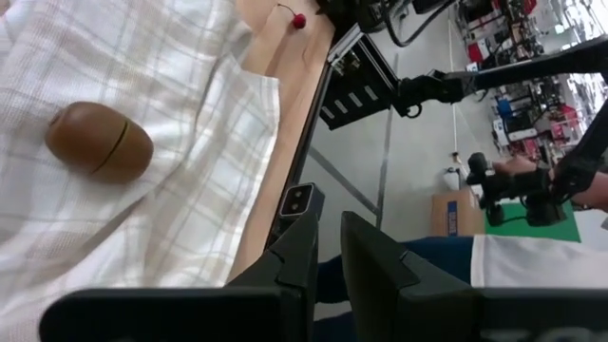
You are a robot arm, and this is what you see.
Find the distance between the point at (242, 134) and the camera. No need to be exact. Around 37 centimeters.
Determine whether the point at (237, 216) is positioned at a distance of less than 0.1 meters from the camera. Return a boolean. False
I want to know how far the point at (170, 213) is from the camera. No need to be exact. Maybe 28 centimeters.
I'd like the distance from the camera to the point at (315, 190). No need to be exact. Around 38 centimeters.
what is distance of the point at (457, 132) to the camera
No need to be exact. The point at (457, 132) sits about 458 centimeters away.
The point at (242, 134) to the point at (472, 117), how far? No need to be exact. Around 565 centimeters.
